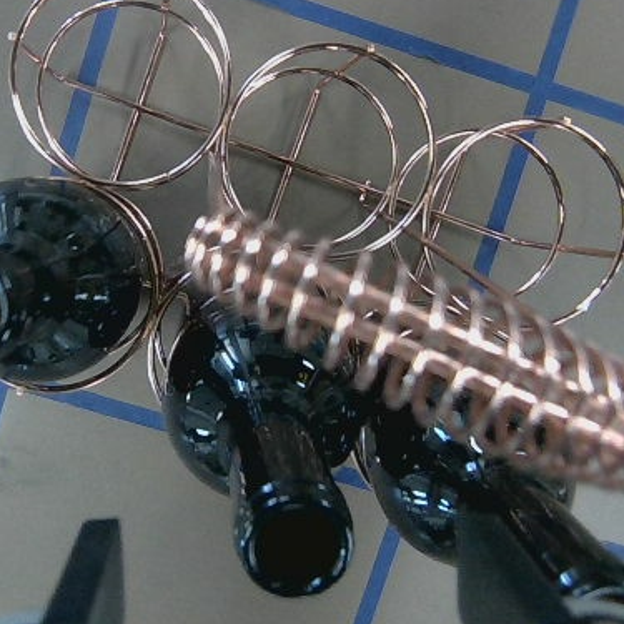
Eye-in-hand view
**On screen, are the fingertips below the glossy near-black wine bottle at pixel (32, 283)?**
Yes.

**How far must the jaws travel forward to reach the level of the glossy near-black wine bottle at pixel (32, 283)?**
Approximately 29 millimeters.

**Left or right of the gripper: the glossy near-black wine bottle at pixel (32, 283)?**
It's left for the glossy near-black wine bottle at pixel (32, 283).

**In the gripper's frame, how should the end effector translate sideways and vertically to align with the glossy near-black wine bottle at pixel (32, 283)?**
The sideways and vertical offset from the gripper's axis to the glossy near-black wine bottle at pixel (32, 283) is 59 millimeters left and 53 millimeters up.

